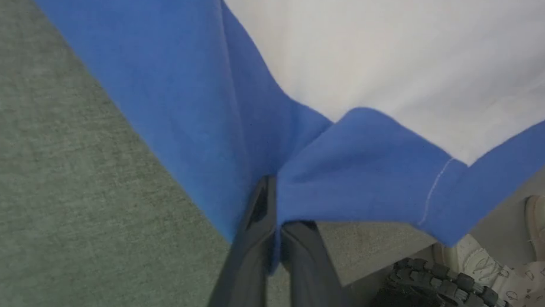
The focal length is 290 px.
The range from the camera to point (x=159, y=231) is 5.0 inches.
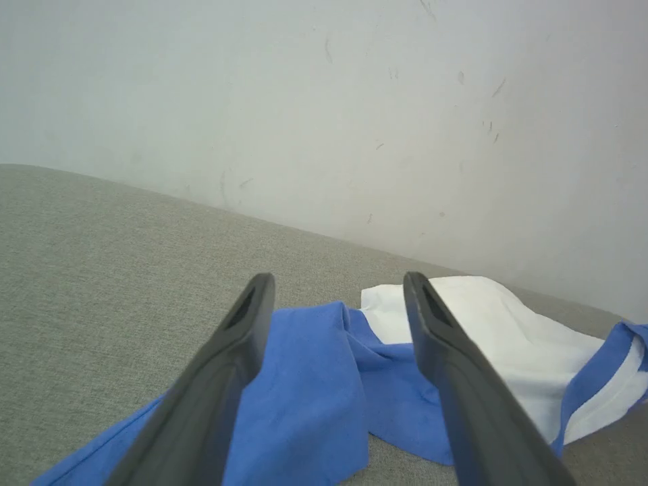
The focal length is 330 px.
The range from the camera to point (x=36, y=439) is 6.8 inches.
